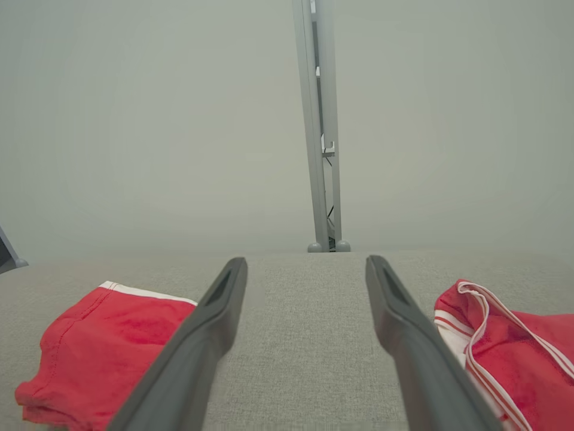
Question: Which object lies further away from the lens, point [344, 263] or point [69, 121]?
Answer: Point [69, 121]

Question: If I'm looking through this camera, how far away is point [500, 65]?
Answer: 59 centimetres

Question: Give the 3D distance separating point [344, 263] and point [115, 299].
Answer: 31 centimetres

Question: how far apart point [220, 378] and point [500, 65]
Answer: 75 centimetres

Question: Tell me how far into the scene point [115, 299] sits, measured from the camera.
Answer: 32 centimetres

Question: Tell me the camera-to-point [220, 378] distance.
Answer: 27 centimetres

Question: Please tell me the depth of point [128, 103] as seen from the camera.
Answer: 74 centimetres

